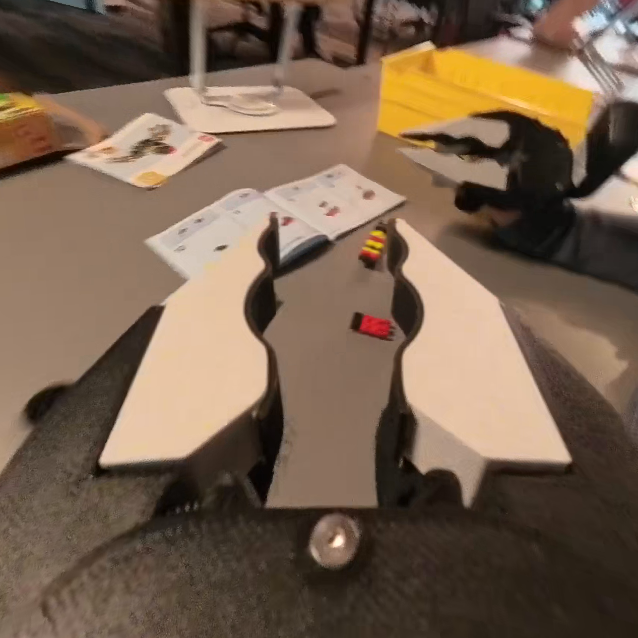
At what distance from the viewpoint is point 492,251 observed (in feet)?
1.37

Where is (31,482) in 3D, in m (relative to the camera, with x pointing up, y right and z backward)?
(-0.022, -0.042, -0.066)

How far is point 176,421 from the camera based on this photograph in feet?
0.24

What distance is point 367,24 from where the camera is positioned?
2.85 m

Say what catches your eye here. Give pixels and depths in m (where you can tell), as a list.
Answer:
- open instruction booklet (235,220): 0.373 m
- grey table (12,277): 0.313 m
- yellow bin (484,94)

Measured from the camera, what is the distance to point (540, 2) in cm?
406.0

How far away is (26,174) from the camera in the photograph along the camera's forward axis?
0.40 meters

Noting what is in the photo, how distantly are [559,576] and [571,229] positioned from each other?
0.42m

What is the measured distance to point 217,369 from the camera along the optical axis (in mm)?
81

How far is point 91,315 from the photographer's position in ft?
0.99

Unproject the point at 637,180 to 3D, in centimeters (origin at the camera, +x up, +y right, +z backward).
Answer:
(24.1, 54.2, -63.2)

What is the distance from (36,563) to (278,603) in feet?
0.10

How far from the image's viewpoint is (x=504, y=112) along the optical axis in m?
0.34
